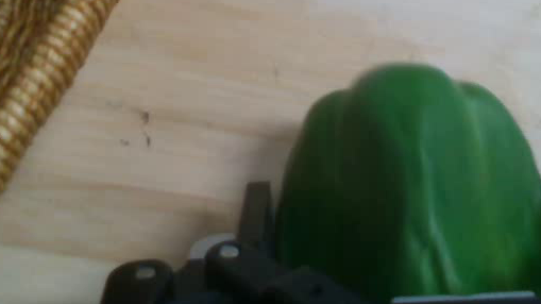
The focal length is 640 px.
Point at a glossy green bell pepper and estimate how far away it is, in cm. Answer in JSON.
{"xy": [413, 195], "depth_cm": 14.1}
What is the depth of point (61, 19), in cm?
14.9
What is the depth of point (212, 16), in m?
0.24
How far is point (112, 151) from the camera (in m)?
0.21
